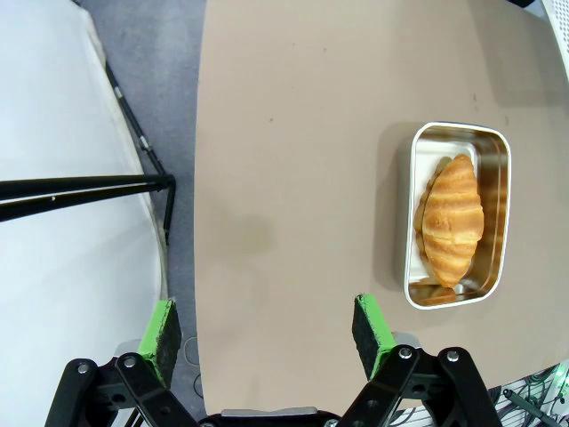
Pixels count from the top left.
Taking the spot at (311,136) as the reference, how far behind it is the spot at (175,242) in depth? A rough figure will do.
86 cm
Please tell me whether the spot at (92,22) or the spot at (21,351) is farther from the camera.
the spot at (92,22)
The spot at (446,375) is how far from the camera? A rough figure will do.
8 cm
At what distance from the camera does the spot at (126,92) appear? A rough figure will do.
108 cm
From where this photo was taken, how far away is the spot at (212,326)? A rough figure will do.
35 cm
